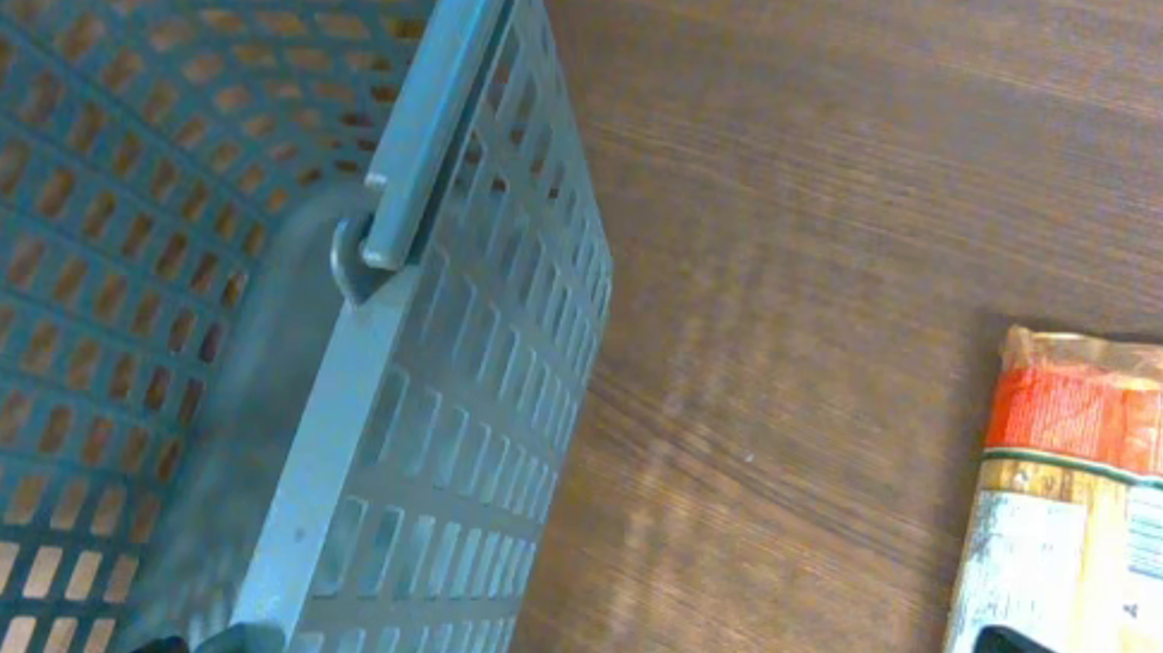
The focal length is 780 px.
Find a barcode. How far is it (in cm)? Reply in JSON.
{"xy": [1157, 510], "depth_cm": 32.9}
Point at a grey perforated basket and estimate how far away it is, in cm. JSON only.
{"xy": [159, 159], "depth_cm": 40.0}
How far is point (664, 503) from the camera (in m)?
0.421
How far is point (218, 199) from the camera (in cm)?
44.6
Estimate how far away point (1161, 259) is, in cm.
38.6
